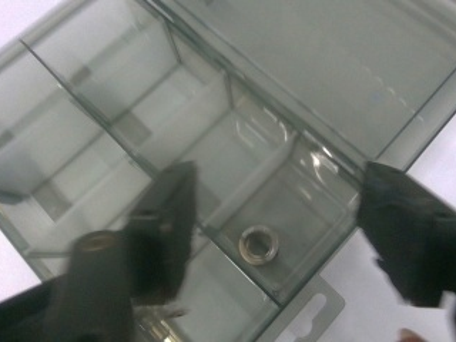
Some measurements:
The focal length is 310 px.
I'd like to know the width of the metal nut. That'd be about 0.8 inches.
